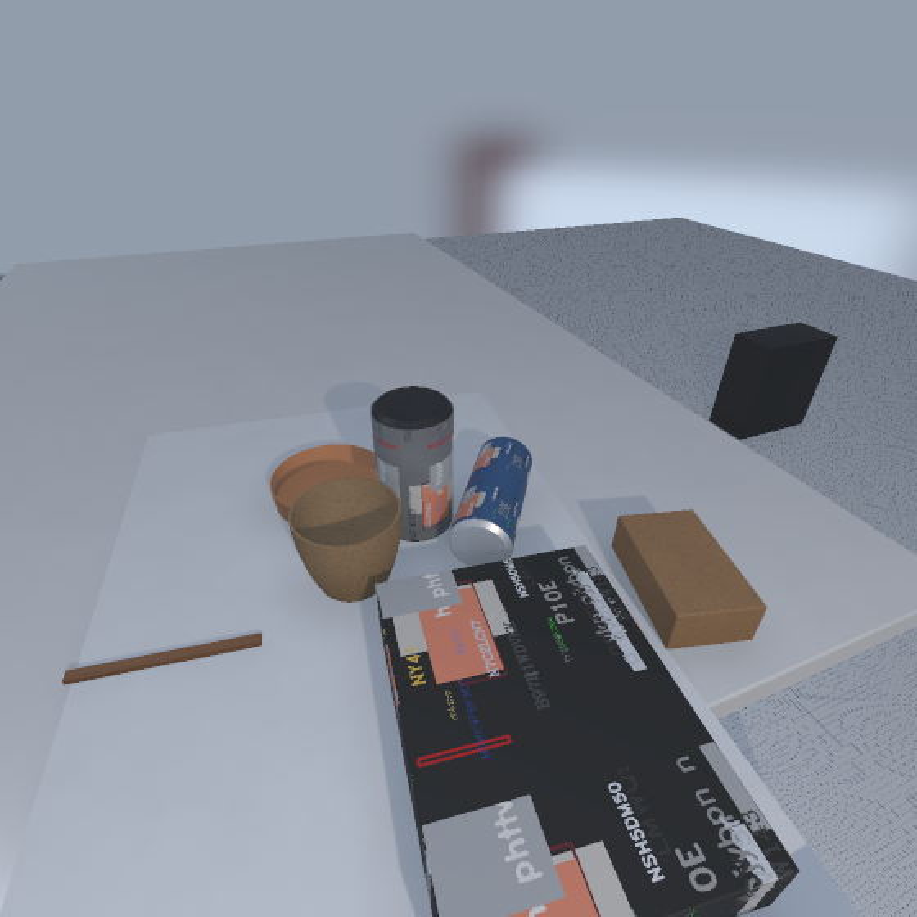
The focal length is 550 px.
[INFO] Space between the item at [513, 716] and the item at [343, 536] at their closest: 1.5 centimeters
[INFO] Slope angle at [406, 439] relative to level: 90°
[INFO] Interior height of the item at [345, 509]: 6.7 centimeters
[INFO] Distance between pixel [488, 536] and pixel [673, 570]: 13.9 centimeters
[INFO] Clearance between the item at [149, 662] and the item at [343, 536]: 5.1 centimeters
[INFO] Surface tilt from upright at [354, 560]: 4°
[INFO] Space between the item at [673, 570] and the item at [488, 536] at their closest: 8.1 centimeters
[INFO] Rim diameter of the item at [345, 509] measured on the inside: 7.8 centimeters
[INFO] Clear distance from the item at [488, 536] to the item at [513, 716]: 2.0 centimeters
